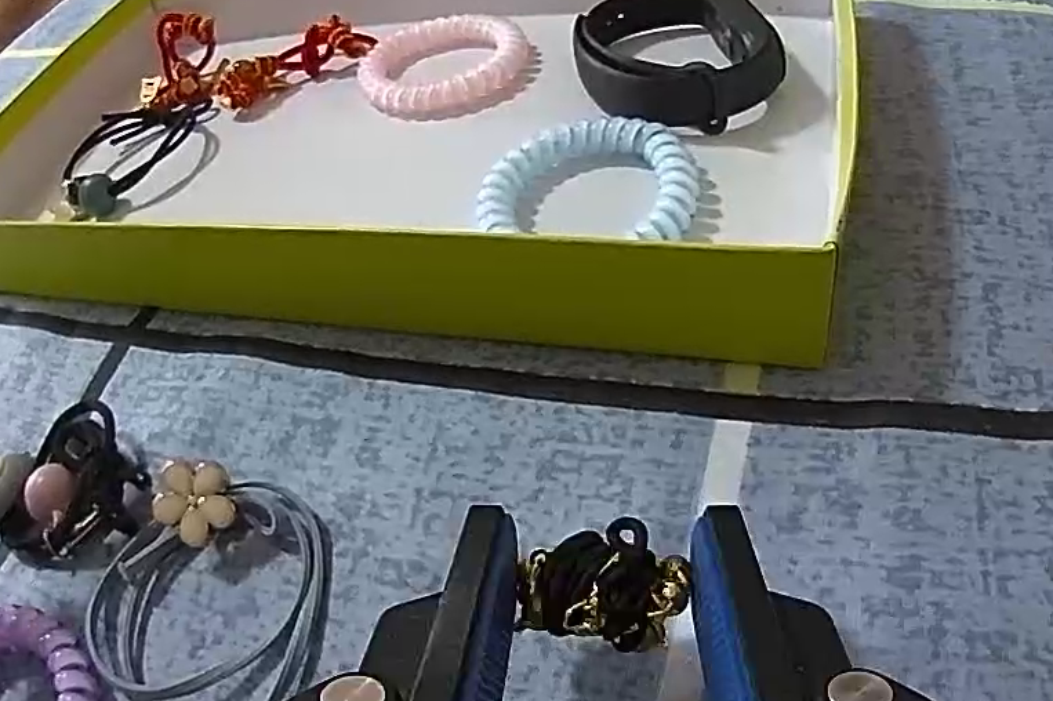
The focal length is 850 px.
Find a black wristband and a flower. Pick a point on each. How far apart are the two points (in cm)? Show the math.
Black wristband: at (697, 94), depth ≈ 20.8 cm
Flower: at (191, 500), depth ≈ 14.7 cm
Offset in the image plane ≈ 13.7 cm
Depth offset = 20.8 − 14.7 = 6.1 cm
Straight-line distance = √(offset in the image plane² + depth offset²) = √(13.7² + 6.1²) = 15.0 cm
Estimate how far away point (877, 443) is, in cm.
15.0
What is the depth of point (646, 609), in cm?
12.2
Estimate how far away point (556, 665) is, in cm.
13.2
